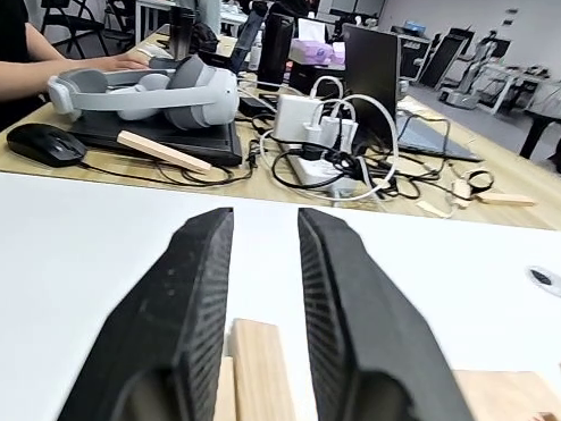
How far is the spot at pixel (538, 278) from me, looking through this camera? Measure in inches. 17.7 inches
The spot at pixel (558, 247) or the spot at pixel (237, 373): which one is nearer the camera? the spot at pixel (237, 373)
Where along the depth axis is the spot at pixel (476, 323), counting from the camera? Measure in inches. 13.8 inches
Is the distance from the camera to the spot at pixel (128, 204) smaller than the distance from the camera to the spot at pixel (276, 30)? yes
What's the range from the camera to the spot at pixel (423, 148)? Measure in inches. 32.8 inches
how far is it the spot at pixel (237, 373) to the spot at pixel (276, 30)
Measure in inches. 39.3 inches
